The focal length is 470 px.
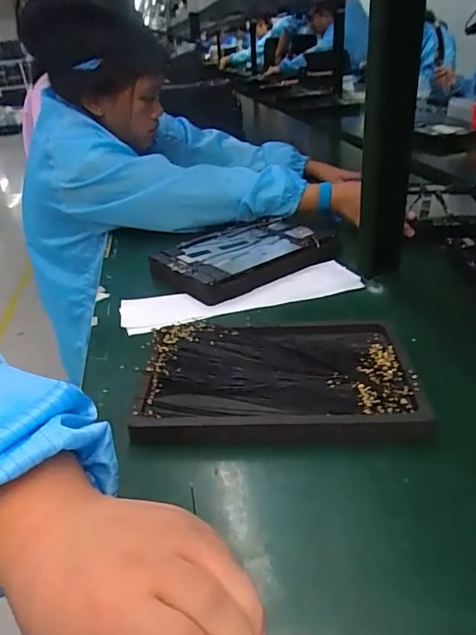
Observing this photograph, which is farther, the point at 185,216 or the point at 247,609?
the point at 185,216

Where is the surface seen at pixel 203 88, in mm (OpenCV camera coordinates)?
(-84, -558, 1147)

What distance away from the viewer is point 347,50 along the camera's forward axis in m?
1.829

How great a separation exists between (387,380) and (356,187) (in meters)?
0.412

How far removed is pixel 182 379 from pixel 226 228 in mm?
379

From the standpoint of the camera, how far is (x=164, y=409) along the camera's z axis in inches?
16.44

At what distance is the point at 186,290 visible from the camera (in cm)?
62.0

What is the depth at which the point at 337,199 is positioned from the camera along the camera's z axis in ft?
2.462

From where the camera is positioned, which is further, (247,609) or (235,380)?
(235,380)

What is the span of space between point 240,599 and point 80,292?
0.852m

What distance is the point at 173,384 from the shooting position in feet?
1.440

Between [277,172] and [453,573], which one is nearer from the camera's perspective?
[453,573]

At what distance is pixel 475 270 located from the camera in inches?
22.17

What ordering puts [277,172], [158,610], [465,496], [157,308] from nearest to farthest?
[158,610] → [465,496] → [157,308] → [277,172]

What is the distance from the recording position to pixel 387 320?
50.2 centimetres

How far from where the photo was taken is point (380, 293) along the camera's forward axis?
22.53 inches

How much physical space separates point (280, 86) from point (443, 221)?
2.017 metres

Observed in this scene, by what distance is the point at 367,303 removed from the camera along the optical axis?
1.823 ft

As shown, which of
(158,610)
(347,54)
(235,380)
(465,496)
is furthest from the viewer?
(347,54)

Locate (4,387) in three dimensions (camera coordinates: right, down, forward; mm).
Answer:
(-123, 37, 247)

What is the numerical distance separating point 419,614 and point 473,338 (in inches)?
10.53

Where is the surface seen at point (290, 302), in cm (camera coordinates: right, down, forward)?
(6.5, -1.8, 58.3)

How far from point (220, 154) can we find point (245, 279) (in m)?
0.473
